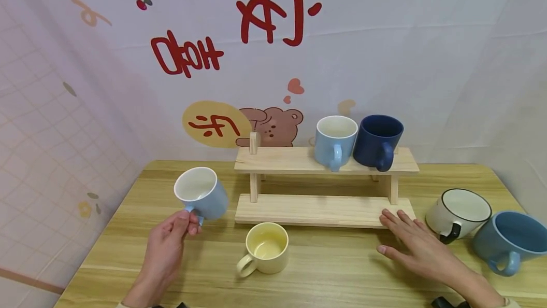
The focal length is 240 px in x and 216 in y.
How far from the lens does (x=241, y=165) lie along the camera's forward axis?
1.768ft

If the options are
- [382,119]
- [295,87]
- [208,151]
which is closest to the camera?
[382,119]

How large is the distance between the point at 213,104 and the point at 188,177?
0.231m

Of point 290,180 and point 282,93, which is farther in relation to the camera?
point 290,180

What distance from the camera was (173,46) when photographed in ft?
1.548

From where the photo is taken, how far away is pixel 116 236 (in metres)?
0.574

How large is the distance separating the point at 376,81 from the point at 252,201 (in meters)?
0.409

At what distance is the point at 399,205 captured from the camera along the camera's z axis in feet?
1.762

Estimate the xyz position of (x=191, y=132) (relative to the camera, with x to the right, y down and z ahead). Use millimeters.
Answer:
(-223, -64, 659)

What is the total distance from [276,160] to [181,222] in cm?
24.1

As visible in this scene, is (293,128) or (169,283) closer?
(169,283)

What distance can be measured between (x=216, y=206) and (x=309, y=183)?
0.886ft

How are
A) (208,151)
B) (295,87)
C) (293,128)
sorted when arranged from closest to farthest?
(295,87) < (293,128) < (208,151)

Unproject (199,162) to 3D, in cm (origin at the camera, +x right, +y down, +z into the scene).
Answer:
(-23.0, 3.1, 75.2)

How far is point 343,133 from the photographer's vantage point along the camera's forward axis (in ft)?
1.614

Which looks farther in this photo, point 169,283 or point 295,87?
point 295,87

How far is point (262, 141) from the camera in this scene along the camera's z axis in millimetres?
670

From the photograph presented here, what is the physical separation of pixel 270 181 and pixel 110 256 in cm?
41.8

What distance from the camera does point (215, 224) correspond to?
1.917 feet

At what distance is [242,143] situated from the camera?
2.216 ft

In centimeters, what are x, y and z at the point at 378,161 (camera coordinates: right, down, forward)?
(21.0, 1.6, 48.2)

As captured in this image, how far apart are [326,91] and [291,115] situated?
104 mm

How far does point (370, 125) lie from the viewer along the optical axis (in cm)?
47.3
